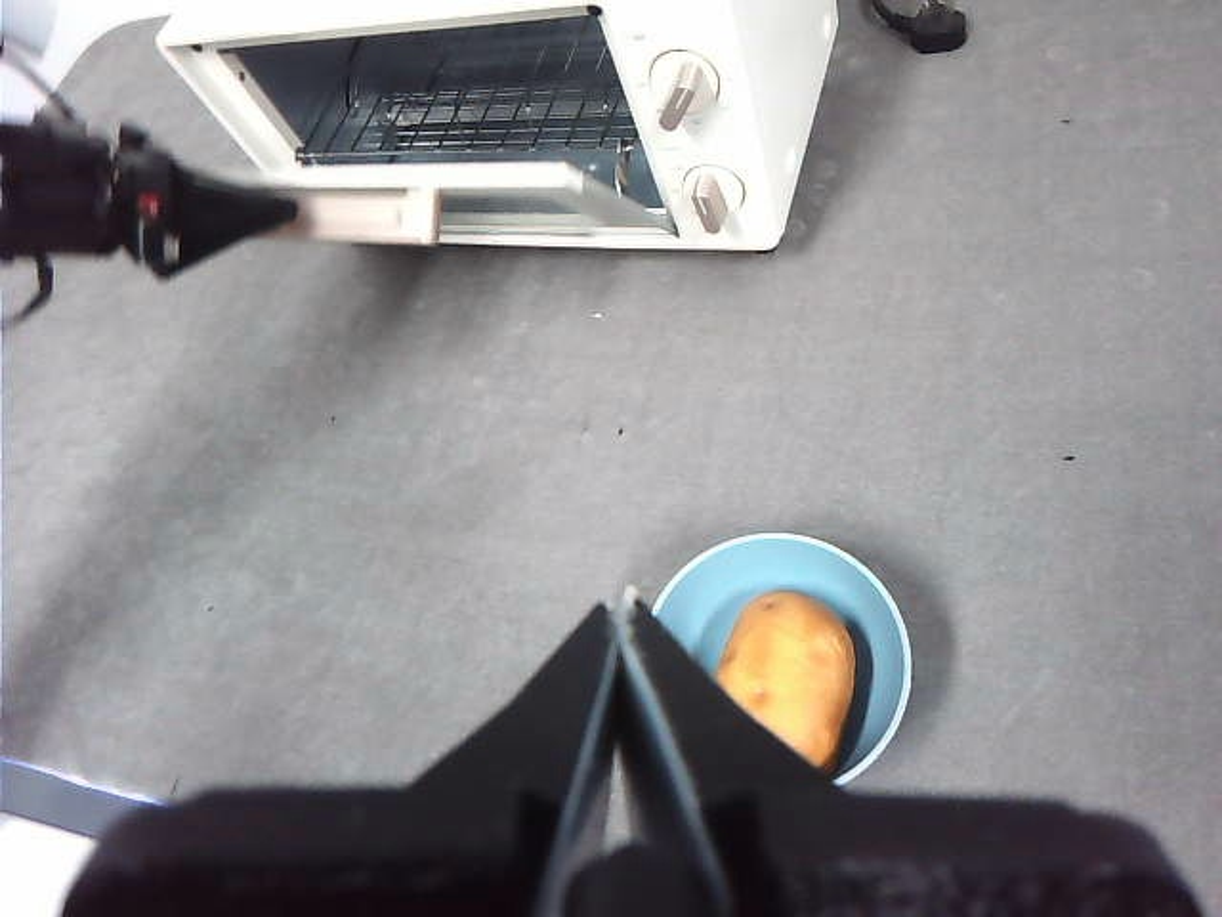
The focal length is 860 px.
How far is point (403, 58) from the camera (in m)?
0.594
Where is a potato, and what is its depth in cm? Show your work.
Pixel: (787, 669)
Endpoints: (739, 621), (849, 710)
Span in the image = √((849 - 739)² + (710 - 621)²) = 141 px
Real span ≈ 6.1 cm
Depth = focal length · real span / span in the image = 860 · 6.1 / 141 = 37.2 cm
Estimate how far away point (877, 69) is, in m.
0.625
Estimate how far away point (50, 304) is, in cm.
76.3
